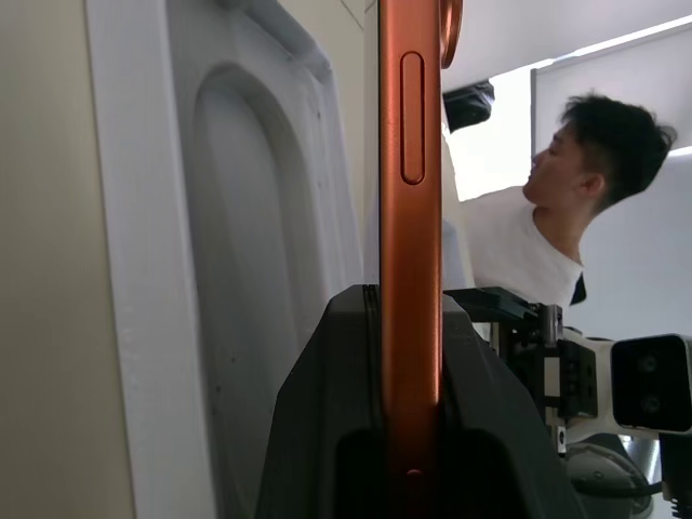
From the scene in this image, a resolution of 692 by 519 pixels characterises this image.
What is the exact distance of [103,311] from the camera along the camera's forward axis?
0.088m

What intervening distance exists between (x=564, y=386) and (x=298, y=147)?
17.3 centimetres

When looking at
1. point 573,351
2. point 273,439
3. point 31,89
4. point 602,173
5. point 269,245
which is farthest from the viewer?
point 602,173

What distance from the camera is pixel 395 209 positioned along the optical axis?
0.062 metres

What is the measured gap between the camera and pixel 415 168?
6.2 centimetres

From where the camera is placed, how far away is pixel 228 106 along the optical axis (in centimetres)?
14.3

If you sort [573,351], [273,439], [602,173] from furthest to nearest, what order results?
[602,173] > [573,351] > [273,439]

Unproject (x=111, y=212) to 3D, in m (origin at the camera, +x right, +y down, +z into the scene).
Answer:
(-0.051, -0.011, 0.091)

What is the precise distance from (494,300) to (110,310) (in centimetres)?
17.0

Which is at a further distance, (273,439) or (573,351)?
(573,351)

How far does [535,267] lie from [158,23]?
904 mm

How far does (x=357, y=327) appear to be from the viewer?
0.073 meters

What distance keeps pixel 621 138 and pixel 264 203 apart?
35.82 inches

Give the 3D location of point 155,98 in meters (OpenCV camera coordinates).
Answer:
(-0.046, -0.039, 0.100)

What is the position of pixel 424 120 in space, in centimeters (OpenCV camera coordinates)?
(1.1, -2.1, 6.3)

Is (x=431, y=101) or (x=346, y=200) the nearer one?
(x=431, y=101)

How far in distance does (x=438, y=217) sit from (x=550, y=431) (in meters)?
0.202

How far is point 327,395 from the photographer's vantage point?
0.060 m

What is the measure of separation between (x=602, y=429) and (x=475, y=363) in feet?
0.645

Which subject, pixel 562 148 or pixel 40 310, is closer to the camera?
pixel 40 310

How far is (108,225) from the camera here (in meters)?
0.090

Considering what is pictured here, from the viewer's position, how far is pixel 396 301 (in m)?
0.060

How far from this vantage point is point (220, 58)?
0.135 meters
